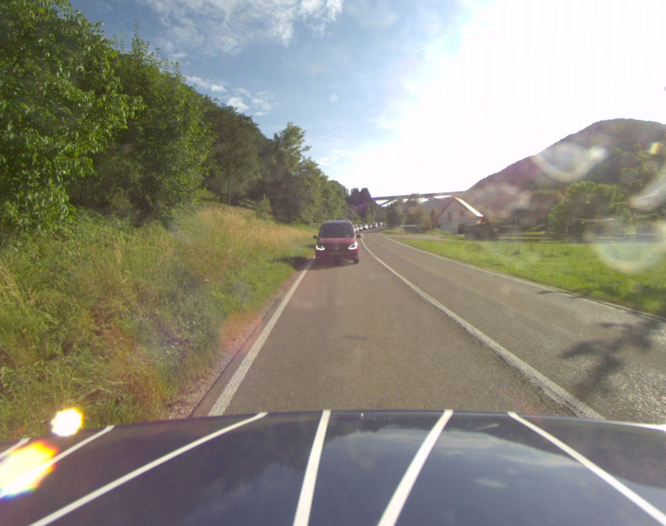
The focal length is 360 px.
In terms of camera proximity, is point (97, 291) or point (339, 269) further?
point (339, 269)

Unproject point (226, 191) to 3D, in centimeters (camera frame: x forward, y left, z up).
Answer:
(6762, 2046, 1378)

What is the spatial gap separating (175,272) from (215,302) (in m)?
1.72

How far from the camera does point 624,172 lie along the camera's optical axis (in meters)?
13.2

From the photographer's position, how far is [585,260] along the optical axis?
1827cm

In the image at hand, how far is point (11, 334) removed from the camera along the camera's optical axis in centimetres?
417

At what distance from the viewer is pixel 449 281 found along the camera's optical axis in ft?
33.7

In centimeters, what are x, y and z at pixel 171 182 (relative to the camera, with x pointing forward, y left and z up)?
(1386, 636, 315)

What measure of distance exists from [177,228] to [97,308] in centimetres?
904

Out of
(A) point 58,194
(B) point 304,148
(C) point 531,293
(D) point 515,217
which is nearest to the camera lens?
(A) point 58,194

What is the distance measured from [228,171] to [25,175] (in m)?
63.7

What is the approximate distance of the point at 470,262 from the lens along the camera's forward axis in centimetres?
1515

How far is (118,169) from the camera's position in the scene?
39.6 ft

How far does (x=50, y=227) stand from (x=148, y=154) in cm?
814

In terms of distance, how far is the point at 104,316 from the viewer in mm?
5431

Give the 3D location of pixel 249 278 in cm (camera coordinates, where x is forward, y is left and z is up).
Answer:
(1007, 234, -41)

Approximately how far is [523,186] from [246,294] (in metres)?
84.7

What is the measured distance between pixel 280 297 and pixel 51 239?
19.3 ft

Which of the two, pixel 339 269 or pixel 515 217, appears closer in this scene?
pixel 339 269

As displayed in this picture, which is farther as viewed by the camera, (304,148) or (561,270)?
(304,148)

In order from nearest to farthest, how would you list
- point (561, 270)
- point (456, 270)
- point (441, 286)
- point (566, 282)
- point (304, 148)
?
point (441, 286) < point (566, 282) < point (456, 270) < point (561, 270) < point (304, 148)

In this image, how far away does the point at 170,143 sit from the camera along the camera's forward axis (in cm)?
1438

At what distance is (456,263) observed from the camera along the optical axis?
49.6ft
